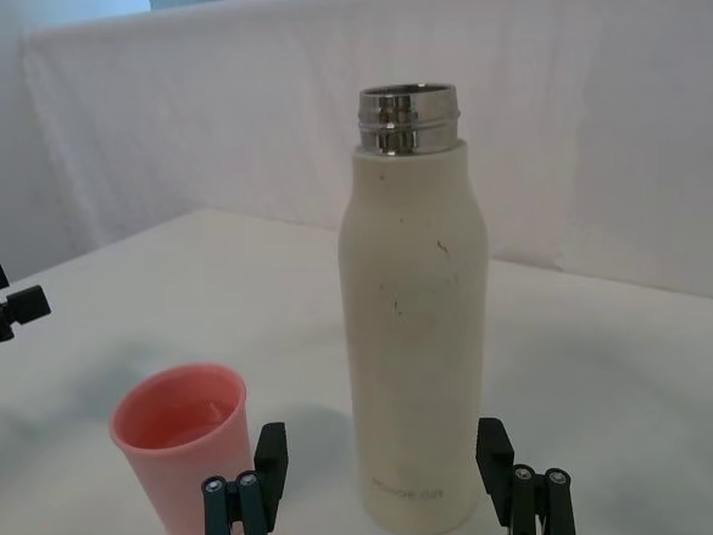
depth from camera for the surface at x=366, y=346
A rough figure will do. Say it as you would aloud.
Two hundred seventeen millimetres.
depth from camera for the surface at x=473, y=508
A rough figure will do. Say it as you would aloud.
Two hundred sixty-six millimetres.
depth from camera for the surface at x=294, y=489
A rough figure will do. Say it as you would aloud.
Two hundred ninety-two millimetres.
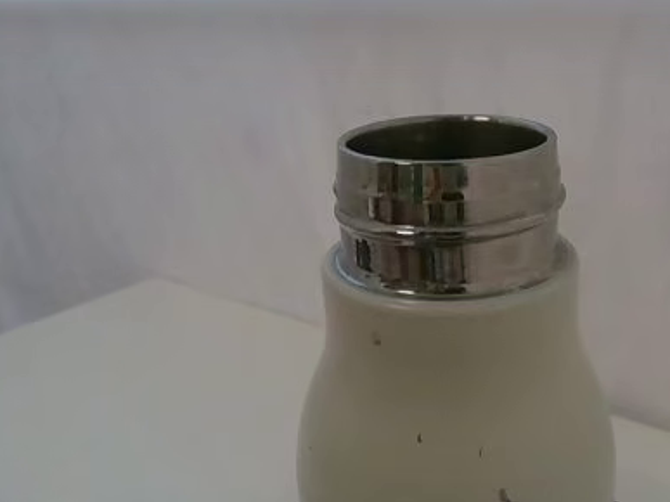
depth from camera for the surface at x=651, y=374
A rough figure will do. Say it as you would aloud.
Four hundred forty-seven millimetres.
depth from camera for the surface at x=215, y=225
A rough figure will do. Say it as you would aloud.
Seven hundred five millimetres.
depth from camera for the surface at x=354, y=336
A rough figure will do. Say it as you would aloud.
One hundred twenty-two millimetres.
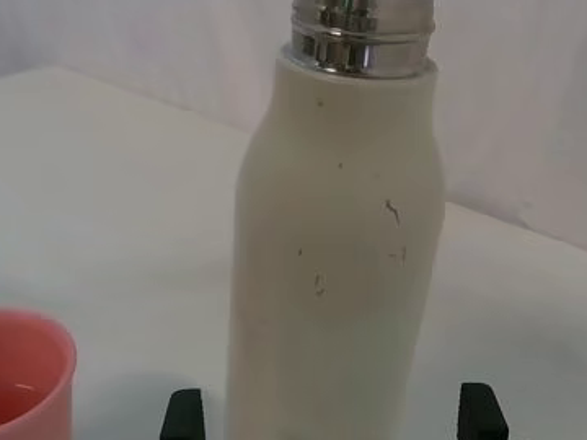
depth from camera for the surface at x=560, y=160
A rough figure will do. Say it as you would aloud.
Four hundred eighty-two millimetres.
depth from camera for the surface at x=240, y=88
A rough figure will do. Say it as you would aloud.
Six hundred thirty-three millimetres.
depth from camera for the surface at x=326, y=123
A rough figure will do. Say it as you would aloud.
One hundred seventy-two millimetres.
